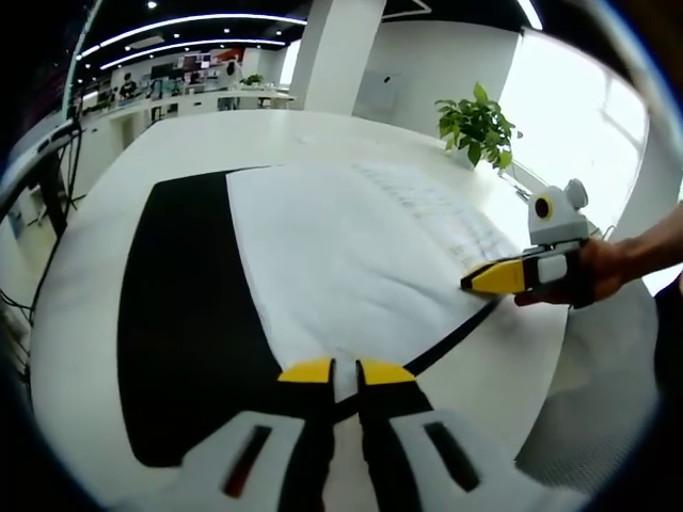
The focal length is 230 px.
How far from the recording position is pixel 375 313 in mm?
152

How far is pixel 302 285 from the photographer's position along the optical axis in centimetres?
15.8

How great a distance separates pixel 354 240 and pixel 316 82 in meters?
2.830

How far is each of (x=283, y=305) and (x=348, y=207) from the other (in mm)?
145

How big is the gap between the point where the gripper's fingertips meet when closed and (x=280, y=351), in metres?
0.041

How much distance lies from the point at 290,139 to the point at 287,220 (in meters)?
0.337

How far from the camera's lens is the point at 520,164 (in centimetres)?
167.9

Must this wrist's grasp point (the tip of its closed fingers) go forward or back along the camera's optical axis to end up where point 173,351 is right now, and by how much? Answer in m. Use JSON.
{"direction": "back", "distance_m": 0.018}

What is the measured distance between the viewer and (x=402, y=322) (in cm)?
15.0

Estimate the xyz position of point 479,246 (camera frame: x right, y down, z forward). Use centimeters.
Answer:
(17.7, -1.2, 25.6)

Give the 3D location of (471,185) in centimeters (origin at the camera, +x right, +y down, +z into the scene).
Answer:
(36.2, -20.3, 54.5)

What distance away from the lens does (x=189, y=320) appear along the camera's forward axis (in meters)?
0.116

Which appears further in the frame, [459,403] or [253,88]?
[253,88]

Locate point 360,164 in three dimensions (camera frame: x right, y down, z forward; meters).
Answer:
(0.028, -0.157, 0.363)

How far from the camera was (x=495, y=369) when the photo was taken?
13.6 centimetres

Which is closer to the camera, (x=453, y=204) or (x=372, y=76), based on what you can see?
(x=453, y=204)

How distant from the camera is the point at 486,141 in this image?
644mm

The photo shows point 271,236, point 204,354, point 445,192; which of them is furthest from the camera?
point 445,192

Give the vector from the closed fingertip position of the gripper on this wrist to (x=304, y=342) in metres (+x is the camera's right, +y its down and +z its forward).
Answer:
(-0.027, -0.007, 0.011)

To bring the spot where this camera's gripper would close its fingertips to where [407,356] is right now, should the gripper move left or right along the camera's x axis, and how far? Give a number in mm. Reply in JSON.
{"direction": "right", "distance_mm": 38}

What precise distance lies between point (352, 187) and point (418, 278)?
0.532 ft

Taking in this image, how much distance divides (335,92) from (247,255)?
3.003 metres

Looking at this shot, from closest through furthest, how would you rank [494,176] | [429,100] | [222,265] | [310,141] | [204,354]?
[204,354] → [222,265] → [310,141] → [494,176] → [429,100]

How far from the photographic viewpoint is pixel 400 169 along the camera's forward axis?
411mm

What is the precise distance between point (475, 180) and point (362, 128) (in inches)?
18.11

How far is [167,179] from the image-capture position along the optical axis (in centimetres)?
23.0
